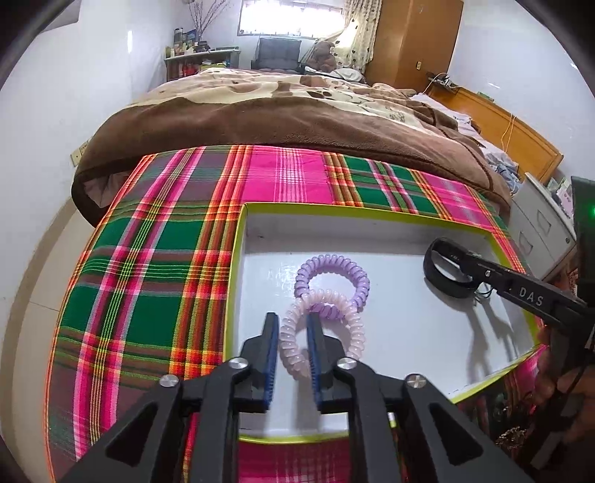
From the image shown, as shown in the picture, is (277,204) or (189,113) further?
(189,113)

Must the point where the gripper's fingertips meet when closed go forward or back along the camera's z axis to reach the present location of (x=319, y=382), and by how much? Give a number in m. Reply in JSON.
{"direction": "back", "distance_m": 0.058}

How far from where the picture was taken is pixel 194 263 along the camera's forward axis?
16.3 centimetres

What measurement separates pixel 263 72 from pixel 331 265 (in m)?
1.787

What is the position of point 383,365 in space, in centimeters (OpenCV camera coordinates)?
(5.8, 6.9, 13.1)

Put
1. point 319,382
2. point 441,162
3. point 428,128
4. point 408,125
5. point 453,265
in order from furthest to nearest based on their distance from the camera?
point 428,128, point 408,125, point 441,162, point 453,265, point 319,382

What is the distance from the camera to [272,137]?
1.722ft

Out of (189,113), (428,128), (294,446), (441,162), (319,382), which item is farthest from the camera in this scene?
(428,128)

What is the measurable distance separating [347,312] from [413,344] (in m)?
0.061

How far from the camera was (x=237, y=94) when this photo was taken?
0.603 m

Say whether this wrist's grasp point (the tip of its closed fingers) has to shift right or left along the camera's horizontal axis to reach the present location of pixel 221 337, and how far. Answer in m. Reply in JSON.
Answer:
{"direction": "left", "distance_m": 0.046}

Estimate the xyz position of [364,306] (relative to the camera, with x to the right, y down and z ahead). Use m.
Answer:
(0.050, 0.034, 0.157)

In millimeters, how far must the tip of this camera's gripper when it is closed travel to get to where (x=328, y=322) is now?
27

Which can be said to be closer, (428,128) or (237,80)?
(237,80)

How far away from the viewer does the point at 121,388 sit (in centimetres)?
9.5

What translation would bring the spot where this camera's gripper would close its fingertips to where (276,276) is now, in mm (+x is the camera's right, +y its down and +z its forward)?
(-13, -23, 35)

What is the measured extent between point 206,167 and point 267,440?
0.891ft

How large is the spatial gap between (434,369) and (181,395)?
0.160 m

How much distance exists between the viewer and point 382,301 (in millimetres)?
162

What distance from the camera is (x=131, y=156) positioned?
0.454 meters

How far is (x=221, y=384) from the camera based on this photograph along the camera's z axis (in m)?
0.065

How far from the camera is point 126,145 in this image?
1.422 ft

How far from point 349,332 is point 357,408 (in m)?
0.079

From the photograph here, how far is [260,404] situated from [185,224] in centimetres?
16.9

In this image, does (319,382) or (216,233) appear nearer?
(319,382)

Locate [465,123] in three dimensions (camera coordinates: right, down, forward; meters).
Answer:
(1.173, -0.945, 1.035)

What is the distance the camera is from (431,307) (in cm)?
16.3
